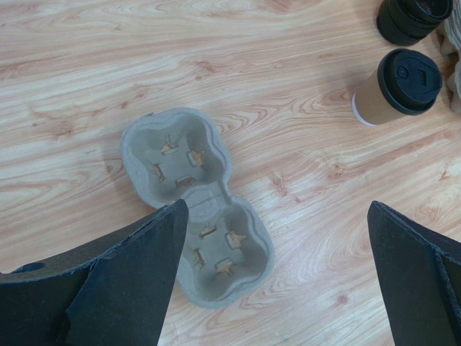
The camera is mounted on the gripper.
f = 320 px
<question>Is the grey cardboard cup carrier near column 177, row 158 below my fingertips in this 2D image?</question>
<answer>Nope</answer>
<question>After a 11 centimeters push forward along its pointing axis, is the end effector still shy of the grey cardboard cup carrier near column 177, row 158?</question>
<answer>Yep</answer>
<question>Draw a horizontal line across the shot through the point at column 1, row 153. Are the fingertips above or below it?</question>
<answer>Below</answer>
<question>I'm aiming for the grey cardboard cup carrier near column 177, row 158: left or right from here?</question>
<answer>Left</answer>
